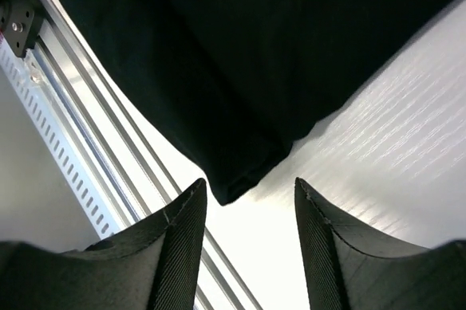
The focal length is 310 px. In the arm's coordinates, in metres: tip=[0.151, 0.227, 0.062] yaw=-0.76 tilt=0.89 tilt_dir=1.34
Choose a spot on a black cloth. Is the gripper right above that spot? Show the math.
Black cloth: at (234, 48)
Where the gripper would land: (297, 165)
Error right in the picture ≈ -0.041 m
Error up in the picture ≈ 0.075 m
Picture right, in the arm's axes = (cos(yaw), sin(yaw)) = (cos(-0.76), sin(-0.76)) = (0.725, -0.689)
Picture up, in the arm's axes = (-sin(yaw), cos(yaw)) = (0.689, 0.725)
Move = error right × picture right + error up × picture up = -0.041 × (0.725, -0.689) + 0.075 × (0.689, 0.725) = (0.022, 0.083) m
New position = tip + move = (0.151, 0.227) + (0.022, 0.083) = (0.173, 0.310) m
Distance to move = √(0.022² + 0.083²) = 0.086 m
Lined up (within 0.02 m)? 0.086 ≥ 0.02, so no
